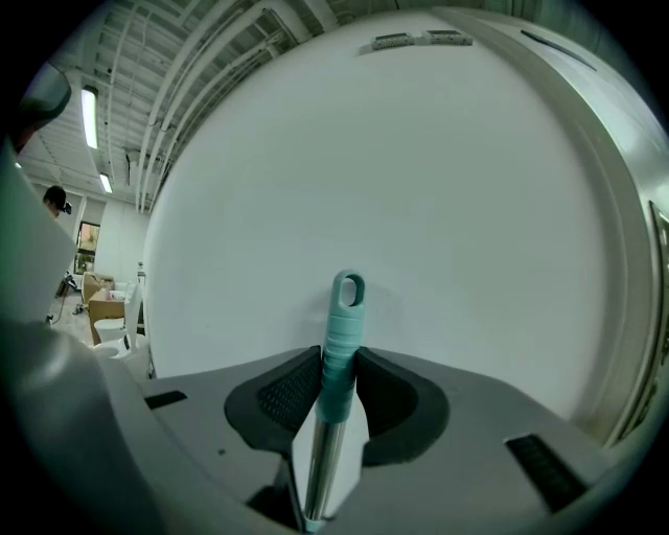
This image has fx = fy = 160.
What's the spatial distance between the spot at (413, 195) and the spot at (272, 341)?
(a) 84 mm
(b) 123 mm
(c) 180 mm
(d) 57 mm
(c) 180 mm
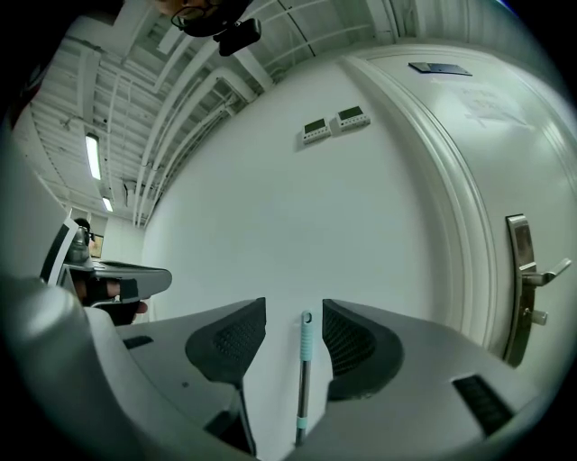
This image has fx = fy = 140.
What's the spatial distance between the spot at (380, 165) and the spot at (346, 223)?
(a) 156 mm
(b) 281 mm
(a) 156 mm
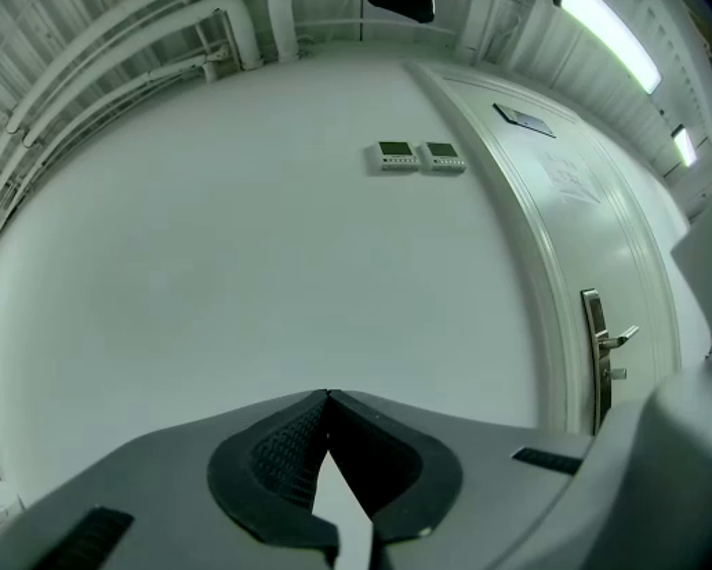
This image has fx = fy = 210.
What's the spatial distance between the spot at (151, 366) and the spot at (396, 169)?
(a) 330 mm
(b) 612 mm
(b) 612 mm
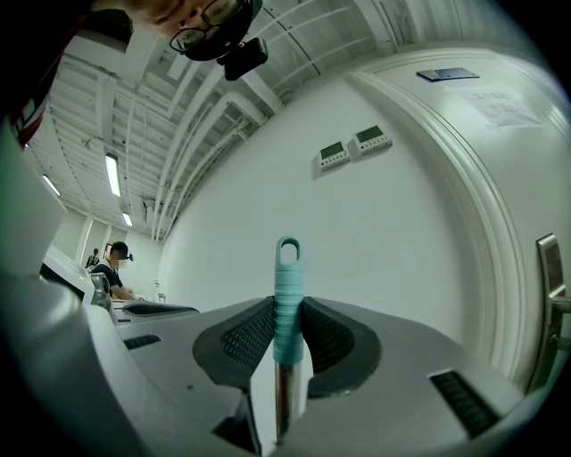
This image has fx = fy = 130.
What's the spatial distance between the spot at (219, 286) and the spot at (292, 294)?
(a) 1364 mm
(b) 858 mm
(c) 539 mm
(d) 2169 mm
(c) 539 mm
